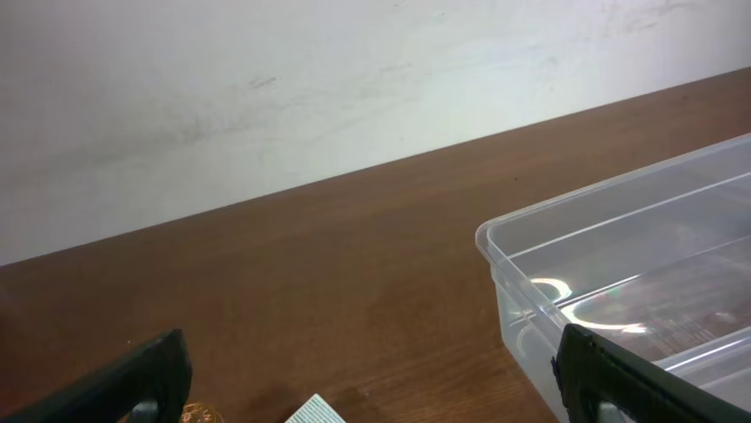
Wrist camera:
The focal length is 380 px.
How far is the container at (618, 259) displaced sideways from the gripper fingers?
A. 195 millimetres right
B. 195 millimetres left
Answer:
A
Looking down the gripper's axis, how far ahead of the tips is the container?
A. 186 millimetres
B. 108 millimetres
C. 63 millimetres
D. 37 millimetres
Answer:
A
